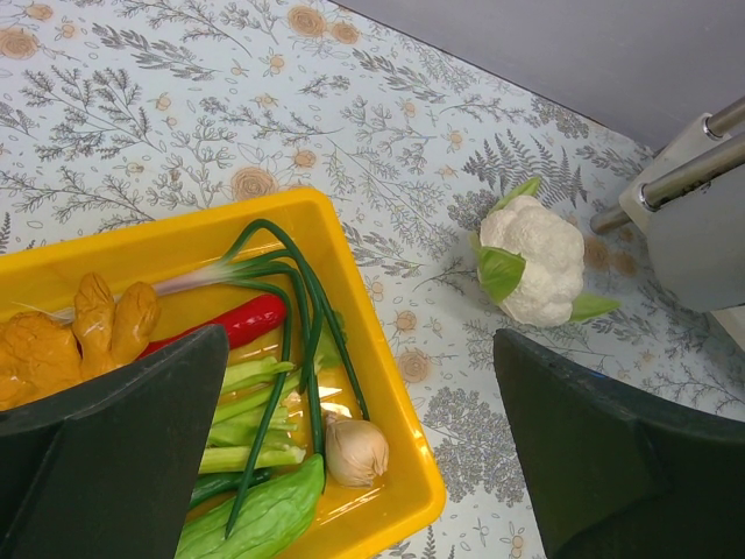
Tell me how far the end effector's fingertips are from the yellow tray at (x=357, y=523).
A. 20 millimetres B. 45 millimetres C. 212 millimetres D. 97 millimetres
C

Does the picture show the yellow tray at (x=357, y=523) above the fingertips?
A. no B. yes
A

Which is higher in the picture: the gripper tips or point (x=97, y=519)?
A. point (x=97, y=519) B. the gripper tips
B

